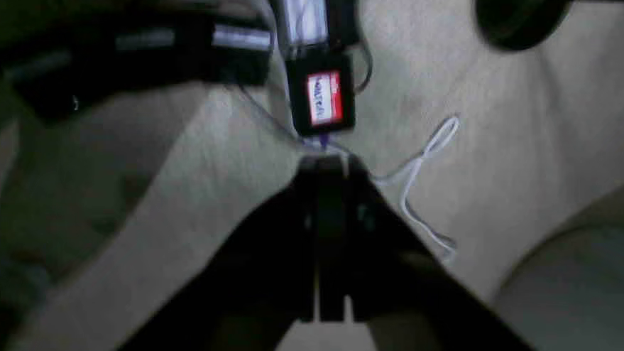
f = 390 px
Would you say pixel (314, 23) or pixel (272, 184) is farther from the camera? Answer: Pixel (272, 184).
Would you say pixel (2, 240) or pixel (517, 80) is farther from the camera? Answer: Pixel (517, 80).
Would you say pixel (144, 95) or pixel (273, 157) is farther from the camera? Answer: Pixel (273, 157).
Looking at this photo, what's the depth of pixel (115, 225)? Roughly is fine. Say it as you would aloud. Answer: Sixty-nine centimetres.
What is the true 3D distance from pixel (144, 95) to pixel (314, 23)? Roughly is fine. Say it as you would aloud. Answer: Twenty-eight centimetres.
